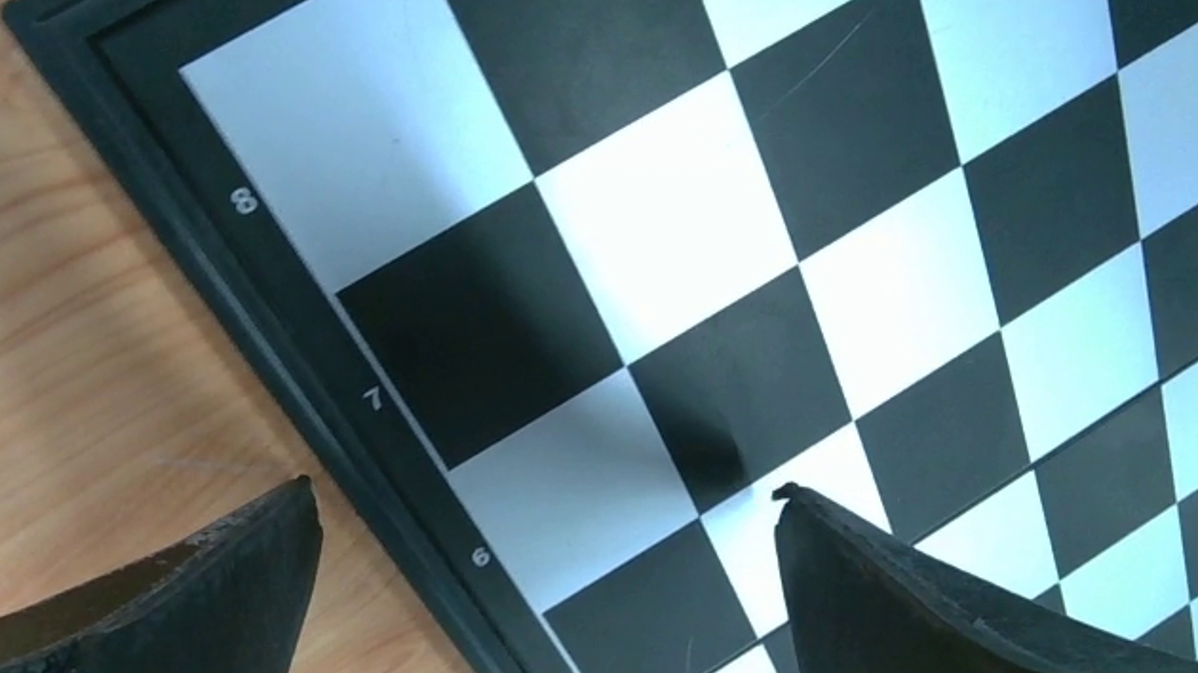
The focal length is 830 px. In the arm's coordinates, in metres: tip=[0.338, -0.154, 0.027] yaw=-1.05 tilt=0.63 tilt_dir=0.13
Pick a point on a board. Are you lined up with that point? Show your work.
Board: at (660, 225)
Where the gripper would land if lowered straight down: (547, 501)
Error right in the image ≈ 0.018 m
Error up in the image ≈ 0.049 m
Image right, in the arm's axes = (cos(yaw), sin(yaw)) = (cos(-1.05), sin(-1.05)) = (0.498, -0.867)
Image up, in the arm's axes = (-sin(yaw), cos(yaw)) = (0.867, 0.498)
Move = error right * image right + error up * image up = 0.018 * (0.498, -0.867) + 0.049 * (0.867, 0.498) = (0.051, 0.009) m
Goal = tip + move = (0.338, -0.154) + (0.051, 0.009) = (0.389, -0.145) m
Length of the move = sqrt(0.051^2 + 0.009^2) = 0.052 m
Lined up (within 0.02 m)? 0.052 >= 0.02, so no
